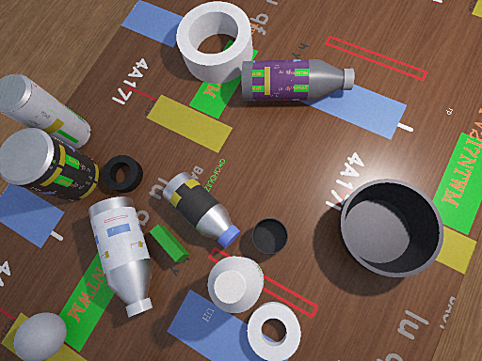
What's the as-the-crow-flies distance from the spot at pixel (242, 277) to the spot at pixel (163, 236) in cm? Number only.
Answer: 15
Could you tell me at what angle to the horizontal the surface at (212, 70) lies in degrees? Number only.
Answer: 90
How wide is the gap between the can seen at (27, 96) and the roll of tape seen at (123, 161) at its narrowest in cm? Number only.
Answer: 6
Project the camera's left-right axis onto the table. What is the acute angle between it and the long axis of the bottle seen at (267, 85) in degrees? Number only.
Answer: 2
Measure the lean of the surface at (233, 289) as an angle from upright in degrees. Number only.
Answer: 90
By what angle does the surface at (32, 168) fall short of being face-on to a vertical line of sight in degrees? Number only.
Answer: 1
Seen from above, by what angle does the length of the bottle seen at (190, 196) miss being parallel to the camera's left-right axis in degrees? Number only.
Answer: 43
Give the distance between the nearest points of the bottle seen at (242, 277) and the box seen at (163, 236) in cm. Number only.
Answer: 5
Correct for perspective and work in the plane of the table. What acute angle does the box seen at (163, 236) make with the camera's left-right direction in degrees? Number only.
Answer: 46
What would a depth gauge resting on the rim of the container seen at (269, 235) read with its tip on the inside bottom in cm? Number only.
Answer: 3
